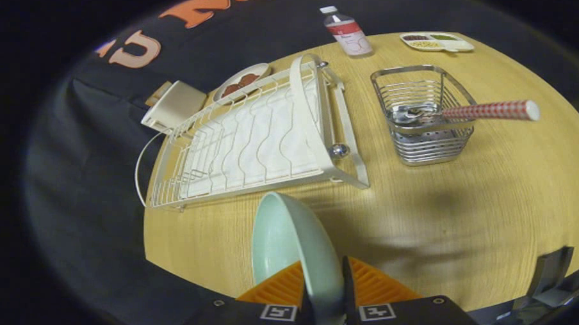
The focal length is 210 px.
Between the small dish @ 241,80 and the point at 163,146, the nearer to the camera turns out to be the small dish @ 241,80.
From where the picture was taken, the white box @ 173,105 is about 0.539 m away.
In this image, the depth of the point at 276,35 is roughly 0.515 m.
